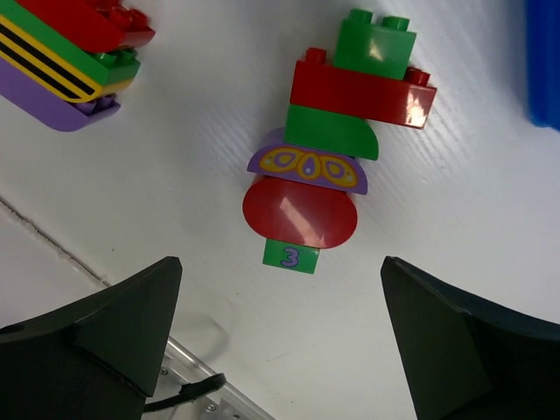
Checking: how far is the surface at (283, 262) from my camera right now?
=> 0.202 m
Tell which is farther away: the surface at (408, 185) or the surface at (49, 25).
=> The surface at (408, 185)
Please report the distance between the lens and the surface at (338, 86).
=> 0.152 m
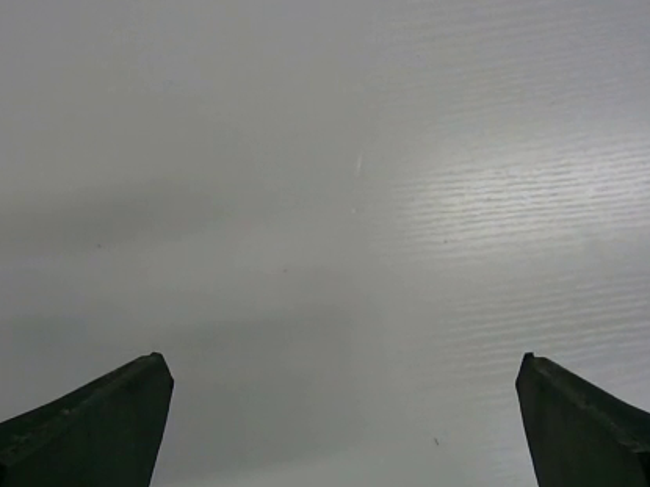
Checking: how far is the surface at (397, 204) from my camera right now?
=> 0.285 m
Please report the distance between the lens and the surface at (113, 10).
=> 0.283 m
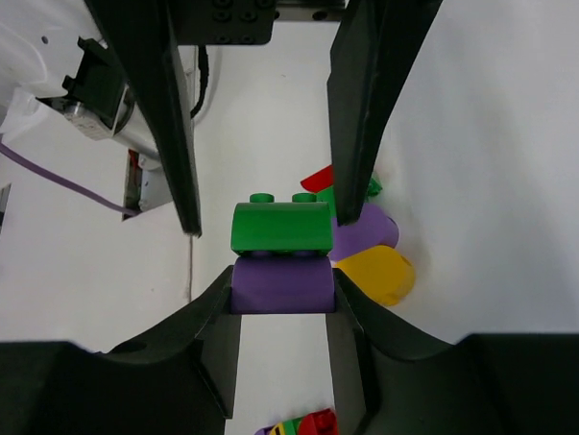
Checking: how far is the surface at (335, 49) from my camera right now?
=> 0.147 m
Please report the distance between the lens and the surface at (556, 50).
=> 0.295 m
